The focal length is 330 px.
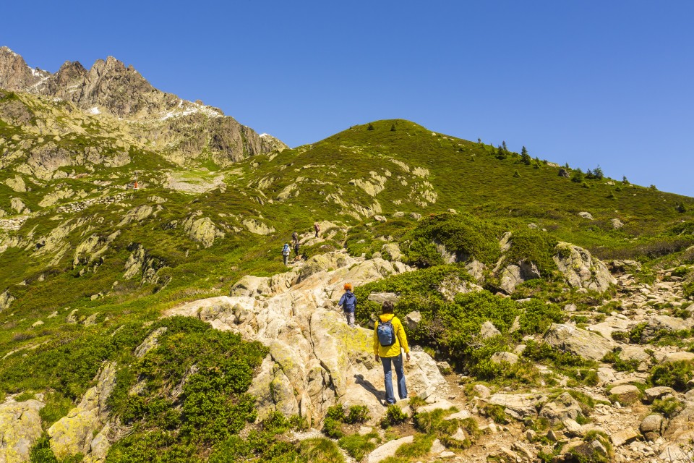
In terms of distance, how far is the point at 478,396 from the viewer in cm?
1093

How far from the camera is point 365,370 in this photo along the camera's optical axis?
12820 mm

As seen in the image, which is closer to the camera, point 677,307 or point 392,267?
point 677,307

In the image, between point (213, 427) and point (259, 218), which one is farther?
point (259, 218)

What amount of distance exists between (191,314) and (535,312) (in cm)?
1625

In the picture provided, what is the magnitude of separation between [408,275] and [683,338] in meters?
10.8

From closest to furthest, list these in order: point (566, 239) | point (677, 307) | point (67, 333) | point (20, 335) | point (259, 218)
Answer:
point (677, 307), point (67, 333), point (20, 335), point (566, 239), point (259, 218)

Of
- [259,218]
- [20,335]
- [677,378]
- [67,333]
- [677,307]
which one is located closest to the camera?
[677,378]

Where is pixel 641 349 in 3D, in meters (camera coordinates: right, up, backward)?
(10.20, -4.09, -11.48)

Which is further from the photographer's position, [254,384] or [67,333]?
[67,333]

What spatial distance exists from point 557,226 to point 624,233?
5.54 m

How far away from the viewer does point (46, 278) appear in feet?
134

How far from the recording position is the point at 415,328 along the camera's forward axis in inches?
581

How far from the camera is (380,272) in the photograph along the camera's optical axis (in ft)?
67.3

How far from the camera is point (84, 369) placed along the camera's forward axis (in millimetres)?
12875

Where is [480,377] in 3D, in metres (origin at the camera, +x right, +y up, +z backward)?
(4.88, -5.36, -12.13)

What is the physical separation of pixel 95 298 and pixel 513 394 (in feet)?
122

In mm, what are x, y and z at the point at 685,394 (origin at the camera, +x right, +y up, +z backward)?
(8782, -4227, -8594)

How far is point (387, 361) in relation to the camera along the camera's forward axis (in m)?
11.2

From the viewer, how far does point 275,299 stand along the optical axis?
18.6 meters

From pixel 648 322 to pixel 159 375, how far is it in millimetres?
18304

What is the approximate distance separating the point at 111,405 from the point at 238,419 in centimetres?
456

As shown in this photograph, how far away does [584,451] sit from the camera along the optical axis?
24.7 feet
